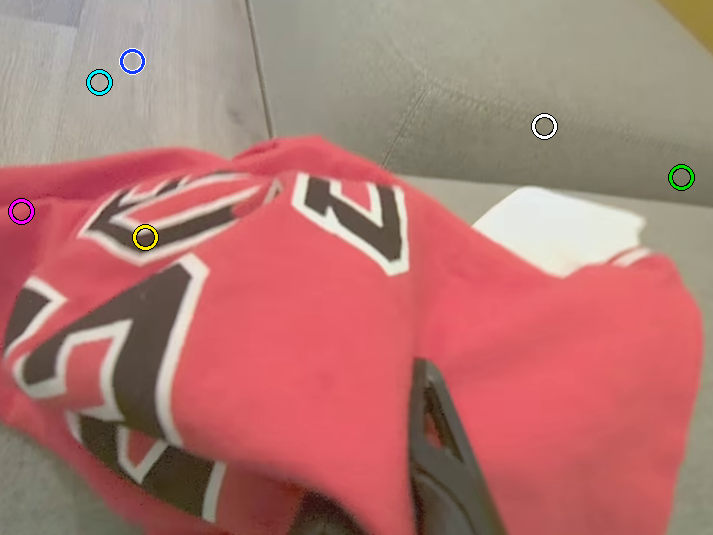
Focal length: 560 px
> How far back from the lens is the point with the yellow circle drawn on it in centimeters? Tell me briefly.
Close to 14.6 cm.
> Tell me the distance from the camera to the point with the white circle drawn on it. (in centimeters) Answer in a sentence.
The point with the white circle drawn on it sits about 48.7 cm away.
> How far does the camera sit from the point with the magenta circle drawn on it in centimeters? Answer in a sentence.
Its depth is about 17.6 cm.
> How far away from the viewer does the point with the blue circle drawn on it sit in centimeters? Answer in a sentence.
Its depth is about 97.3 cm.
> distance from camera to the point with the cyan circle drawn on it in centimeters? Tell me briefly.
90.7 cm, roughly.
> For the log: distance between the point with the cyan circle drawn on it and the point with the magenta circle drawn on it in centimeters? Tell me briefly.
~83.1 cm
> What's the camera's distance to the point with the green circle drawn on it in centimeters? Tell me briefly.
Maybe 55.8 cm.
